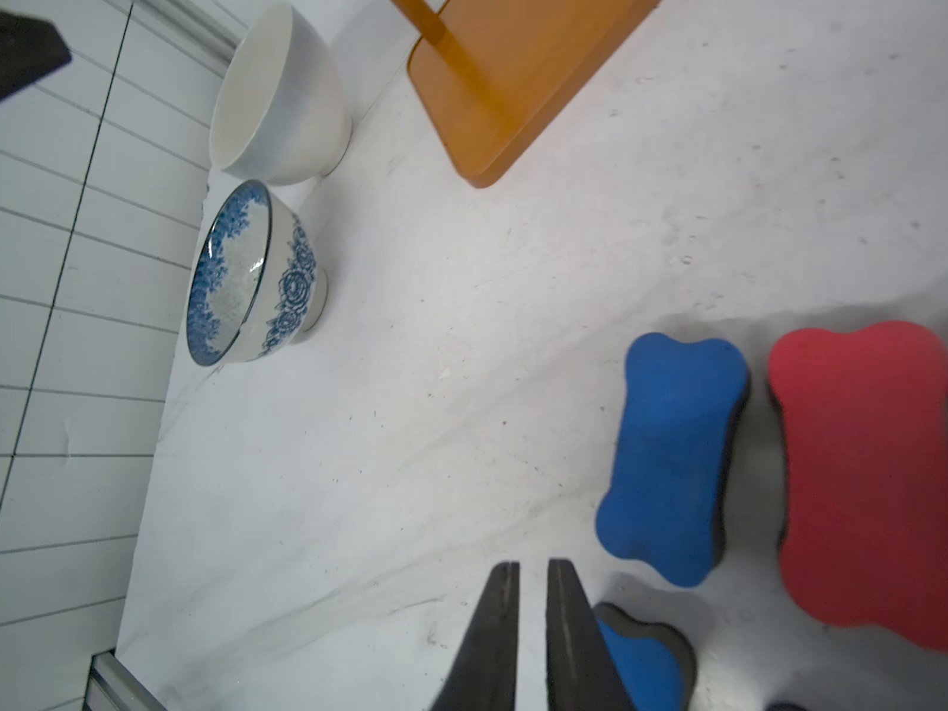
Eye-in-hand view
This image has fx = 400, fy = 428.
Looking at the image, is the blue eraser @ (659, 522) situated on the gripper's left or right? right
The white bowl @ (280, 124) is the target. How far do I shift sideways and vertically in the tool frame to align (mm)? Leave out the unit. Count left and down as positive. [169, -98]
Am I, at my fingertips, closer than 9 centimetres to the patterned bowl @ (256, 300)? no
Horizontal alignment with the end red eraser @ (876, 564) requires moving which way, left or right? right
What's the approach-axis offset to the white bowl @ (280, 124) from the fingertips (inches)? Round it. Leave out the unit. 9
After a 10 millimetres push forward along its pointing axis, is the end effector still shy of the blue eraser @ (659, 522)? yes
